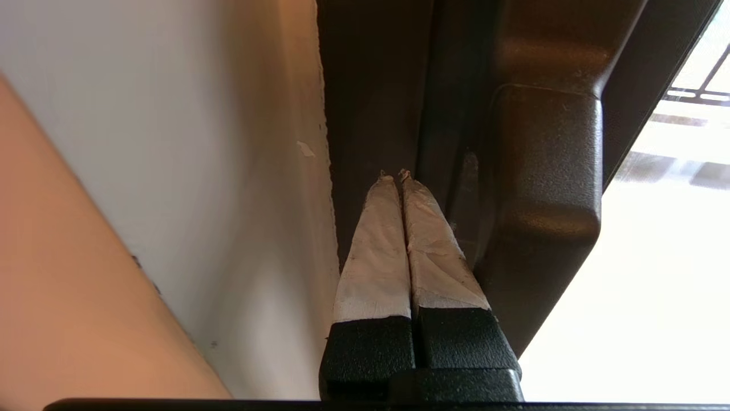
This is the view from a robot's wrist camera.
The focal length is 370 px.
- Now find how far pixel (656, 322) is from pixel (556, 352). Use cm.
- About 36.7 centimeters.
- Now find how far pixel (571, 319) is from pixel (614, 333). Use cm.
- About 13.4 centimeters.
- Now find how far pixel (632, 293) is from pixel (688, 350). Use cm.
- About 21.4 centimeters.
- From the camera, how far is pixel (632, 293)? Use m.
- Maybe 1.278 meters.
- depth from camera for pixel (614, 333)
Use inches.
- I'd say 46.5 inches.
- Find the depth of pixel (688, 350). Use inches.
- Around 44.9 inches.
